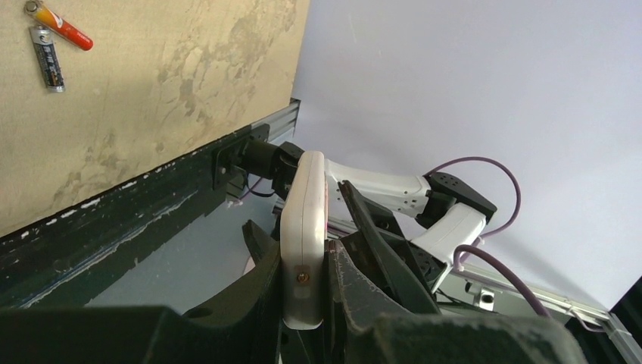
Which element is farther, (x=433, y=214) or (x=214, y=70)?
(x=433, y=214)

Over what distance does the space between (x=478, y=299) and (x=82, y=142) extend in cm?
94.0

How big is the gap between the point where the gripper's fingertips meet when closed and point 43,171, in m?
0.235

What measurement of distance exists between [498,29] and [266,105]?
0.498 meters

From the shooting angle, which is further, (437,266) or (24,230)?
(437,266)

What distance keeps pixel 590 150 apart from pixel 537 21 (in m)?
0.299

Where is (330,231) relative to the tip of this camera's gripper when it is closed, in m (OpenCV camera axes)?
(0.020, 0.106, 0.763)

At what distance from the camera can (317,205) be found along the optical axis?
0.118 m

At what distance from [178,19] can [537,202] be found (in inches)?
32.18

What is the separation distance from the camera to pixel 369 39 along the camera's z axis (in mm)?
729

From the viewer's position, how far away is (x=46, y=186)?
0.834ft

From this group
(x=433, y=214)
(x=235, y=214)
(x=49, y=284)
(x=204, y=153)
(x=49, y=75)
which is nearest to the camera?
(x=49, y=75)

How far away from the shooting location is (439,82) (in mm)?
725

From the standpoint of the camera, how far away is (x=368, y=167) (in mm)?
846

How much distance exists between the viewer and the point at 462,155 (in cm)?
77.1

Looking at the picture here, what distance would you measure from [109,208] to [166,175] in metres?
0.085

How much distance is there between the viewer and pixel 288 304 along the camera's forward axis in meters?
0.097

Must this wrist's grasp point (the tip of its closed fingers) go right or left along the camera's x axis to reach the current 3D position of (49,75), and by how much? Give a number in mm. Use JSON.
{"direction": "left", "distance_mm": 184}

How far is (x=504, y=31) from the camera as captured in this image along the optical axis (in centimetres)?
65.7

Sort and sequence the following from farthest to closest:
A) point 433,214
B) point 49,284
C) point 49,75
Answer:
point 433,214
point 49,284
point 49,75

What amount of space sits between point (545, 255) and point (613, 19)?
53.1cm

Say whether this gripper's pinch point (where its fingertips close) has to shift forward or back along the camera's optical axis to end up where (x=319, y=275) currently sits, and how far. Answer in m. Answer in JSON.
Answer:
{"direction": "back", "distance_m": 0.036}

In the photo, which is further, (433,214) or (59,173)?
(433,214)

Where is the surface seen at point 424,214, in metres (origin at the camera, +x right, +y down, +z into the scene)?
(0.168, 0.050, 0.556)

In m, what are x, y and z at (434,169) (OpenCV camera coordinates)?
(0.268, -0.038, 0.800)

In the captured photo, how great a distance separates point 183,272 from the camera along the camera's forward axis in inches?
20.17

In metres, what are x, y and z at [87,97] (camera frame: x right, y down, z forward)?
(-0.195, -0.071, 0.263)
